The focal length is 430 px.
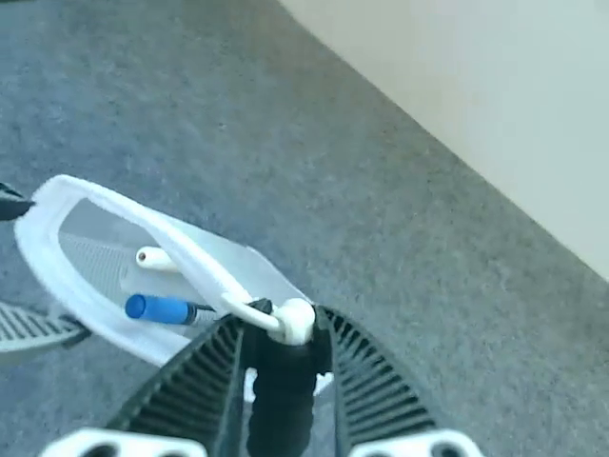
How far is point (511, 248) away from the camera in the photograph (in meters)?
0.439

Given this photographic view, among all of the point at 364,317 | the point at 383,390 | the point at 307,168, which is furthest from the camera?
the point at 307,168

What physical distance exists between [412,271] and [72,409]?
11.13 inches

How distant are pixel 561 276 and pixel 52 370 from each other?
44.6 centimetres

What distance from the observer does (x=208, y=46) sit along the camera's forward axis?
53.5 cm

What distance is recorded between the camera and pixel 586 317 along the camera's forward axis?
0.407 meters

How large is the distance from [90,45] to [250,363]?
504 millimetres

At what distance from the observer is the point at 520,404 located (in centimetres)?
34.2

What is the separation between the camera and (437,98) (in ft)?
1.660

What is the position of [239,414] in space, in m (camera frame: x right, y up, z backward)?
(-0.017, -0.042, -0.097)

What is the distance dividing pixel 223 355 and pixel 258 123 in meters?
0.396

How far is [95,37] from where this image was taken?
19.53 inches

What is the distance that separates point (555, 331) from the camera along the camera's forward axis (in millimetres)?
390

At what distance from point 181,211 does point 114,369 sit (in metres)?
0.142

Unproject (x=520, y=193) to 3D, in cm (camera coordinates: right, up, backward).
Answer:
(22.6, 3.9, -47.5)

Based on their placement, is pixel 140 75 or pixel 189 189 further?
pixel 140 75

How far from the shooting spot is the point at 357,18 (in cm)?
54.8

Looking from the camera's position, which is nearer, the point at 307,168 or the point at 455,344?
the point at 455,344

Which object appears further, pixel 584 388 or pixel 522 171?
pixel 522 171

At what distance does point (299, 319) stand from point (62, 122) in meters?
0.394

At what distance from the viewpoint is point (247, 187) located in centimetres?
41.2

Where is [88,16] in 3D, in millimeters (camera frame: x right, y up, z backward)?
(-274, 256, -518)

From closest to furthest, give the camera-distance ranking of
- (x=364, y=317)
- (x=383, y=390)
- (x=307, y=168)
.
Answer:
(x=383, y=390)
(x=364, y=317)
(x=307, y=168)
